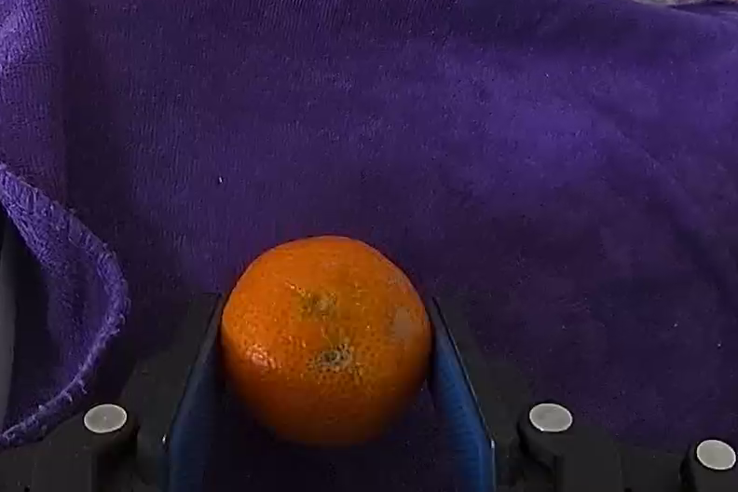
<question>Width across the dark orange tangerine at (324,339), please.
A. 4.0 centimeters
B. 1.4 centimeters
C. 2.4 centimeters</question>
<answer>A.</answer>
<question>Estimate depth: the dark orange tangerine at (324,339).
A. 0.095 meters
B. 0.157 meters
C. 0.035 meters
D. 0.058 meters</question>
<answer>A.</answer>
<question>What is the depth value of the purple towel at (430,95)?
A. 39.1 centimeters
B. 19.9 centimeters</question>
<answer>B.</answer>
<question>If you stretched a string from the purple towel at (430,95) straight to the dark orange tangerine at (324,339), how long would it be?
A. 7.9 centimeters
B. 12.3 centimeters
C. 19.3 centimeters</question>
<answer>B.</answer>
